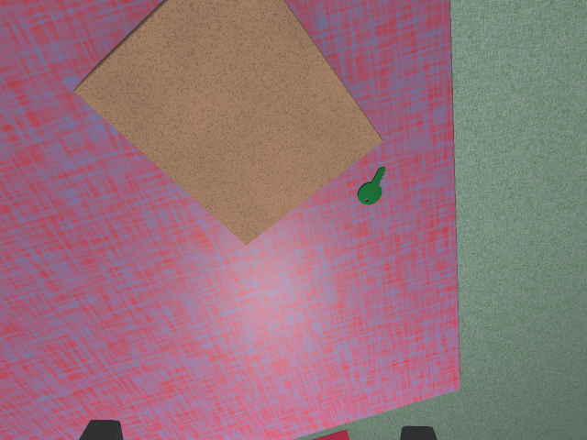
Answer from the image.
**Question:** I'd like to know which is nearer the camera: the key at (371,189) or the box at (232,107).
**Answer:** The box.

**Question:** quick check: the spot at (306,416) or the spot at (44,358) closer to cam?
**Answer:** The spot at (44,358).

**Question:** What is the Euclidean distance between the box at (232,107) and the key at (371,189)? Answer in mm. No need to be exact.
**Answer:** Roughly 199 mm.

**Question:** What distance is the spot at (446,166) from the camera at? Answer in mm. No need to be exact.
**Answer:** Roughly 458 mm.

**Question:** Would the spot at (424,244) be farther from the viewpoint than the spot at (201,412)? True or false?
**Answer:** False.

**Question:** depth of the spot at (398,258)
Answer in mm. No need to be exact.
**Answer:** Roughly 514 mm.

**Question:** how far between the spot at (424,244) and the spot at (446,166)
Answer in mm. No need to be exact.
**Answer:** Roughly 99 mm.

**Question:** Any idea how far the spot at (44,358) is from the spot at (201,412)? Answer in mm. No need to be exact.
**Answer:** Roughly 215 mm.

